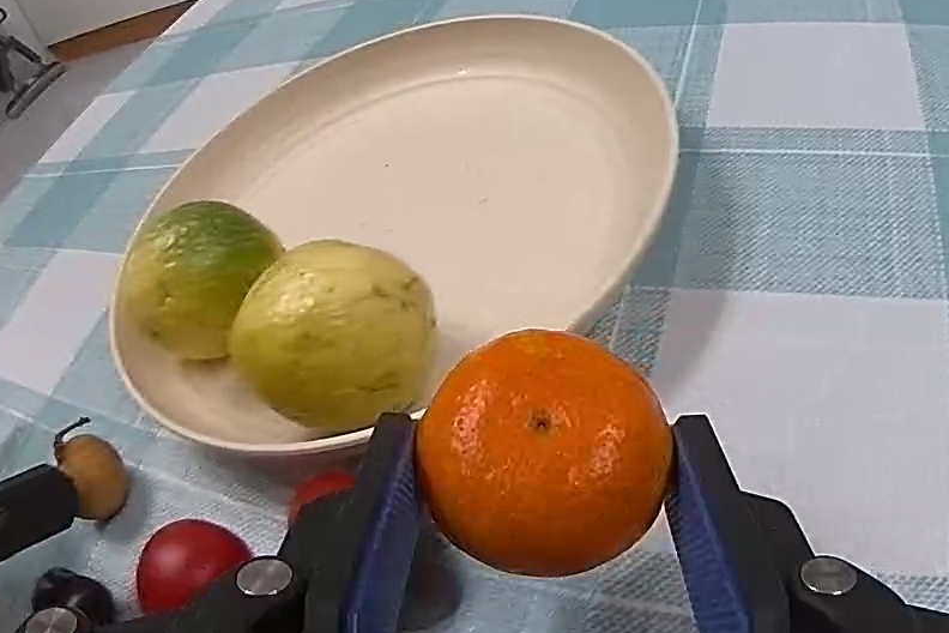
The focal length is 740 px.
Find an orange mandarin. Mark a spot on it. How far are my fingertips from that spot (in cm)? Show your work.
Where the fingertips would meet: at (548, 464), depth ≈ 12.9 cm
Orange mandarin: at (546, 452), depth ≈ 10.2 cm
Forward = object depth - fingertip depth = 10.2 - 12.9 = -2.7 cm
Right of the fingertips ≈ 0.0 cm
Down from the fingertips ≈ -0.9 cm
Straight-line distance = sqrt(forward^2 + right^2 + down^2) = sqrt((-2.7)^2 + 0.0^2 + (-0.9)^2) = 2.8 cm
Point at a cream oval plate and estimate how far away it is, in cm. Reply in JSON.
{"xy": [458, 139], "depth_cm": 27.1}
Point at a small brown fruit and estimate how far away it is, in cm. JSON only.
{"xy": [96, 474], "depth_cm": 18.2}
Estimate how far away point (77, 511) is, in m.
0.163
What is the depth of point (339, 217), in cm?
25.8
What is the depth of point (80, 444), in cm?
18.6
